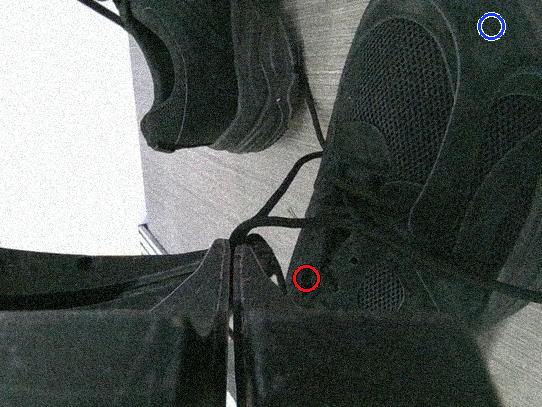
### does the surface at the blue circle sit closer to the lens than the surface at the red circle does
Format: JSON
{"value": true}

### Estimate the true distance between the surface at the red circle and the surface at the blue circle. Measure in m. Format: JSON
{"value_m": 0.12}

